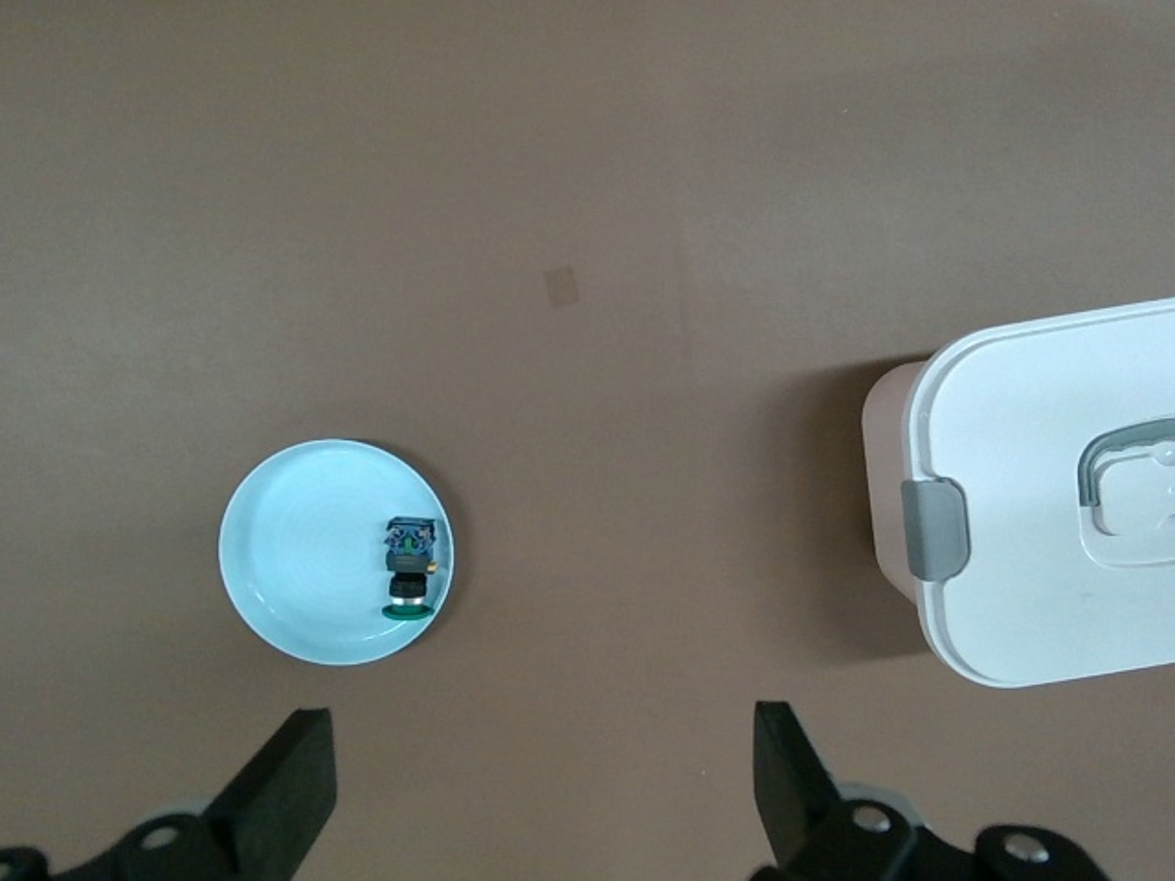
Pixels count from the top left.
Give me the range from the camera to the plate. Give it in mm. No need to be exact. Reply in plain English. The plate sits about 580 millimeters away.
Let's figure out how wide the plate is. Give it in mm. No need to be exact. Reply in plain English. It's about 185 millimeters across.
